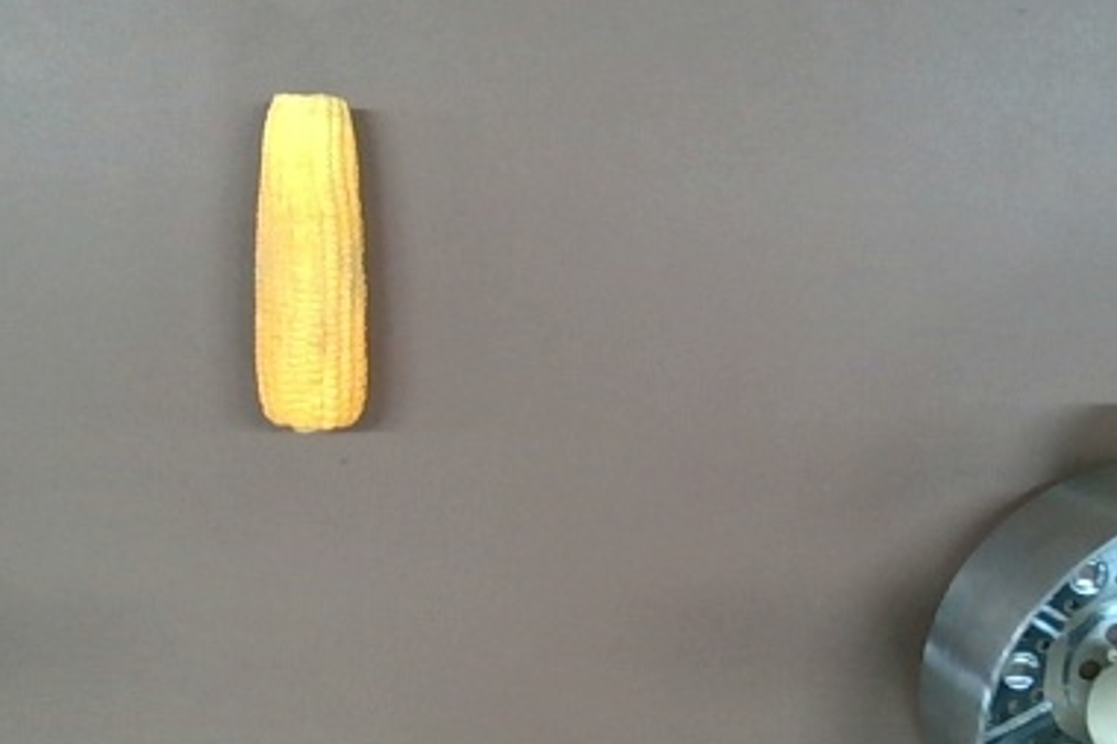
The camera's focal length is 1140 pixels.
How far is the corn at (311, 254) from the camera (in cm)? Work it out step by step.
Actual span ≈ 15.1 cm
Opposite edges: (311, 95), (311, 430)
Apparent span = 430 − 95 = 335 px
Distance from the camera = focal length × actual span ÷ apparent span = 1140 × 15.1 ÷ 335 = 51.4 cm
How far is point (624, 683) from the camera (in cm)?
59.8
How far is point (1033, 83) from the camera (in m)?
0.544
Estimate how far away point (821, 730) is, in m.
0.606
